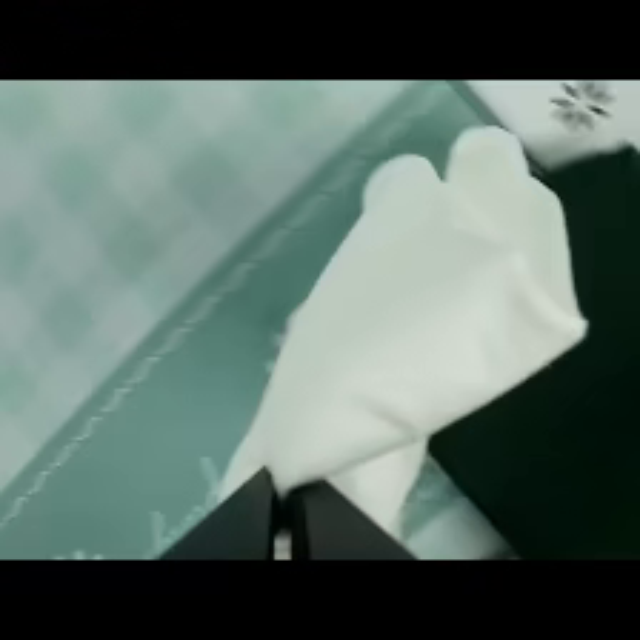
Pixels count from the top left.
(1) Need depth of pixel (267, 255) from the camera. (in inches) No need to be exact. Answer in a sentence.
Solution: The camera is separated from pixel (267, 255) by 20 in.
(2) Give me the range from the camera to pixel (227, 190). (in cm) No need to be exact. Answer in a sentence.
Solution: Seen from the camera, pixel (227, 190) lies at a depth of 52 cm.
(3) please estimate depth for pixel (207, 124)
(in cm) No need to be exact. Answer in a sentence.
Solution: In camera coordinates, pixel (207, 124) has a depth of 52 cm.
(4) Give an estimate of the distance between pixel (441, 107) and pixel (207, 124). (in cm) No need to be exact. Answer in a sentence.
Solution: As the crow flies, pixel (441, 107) to pixel (207, 124) is 18 cm.
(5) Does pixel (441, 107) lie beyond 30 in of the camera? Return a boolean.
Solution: false
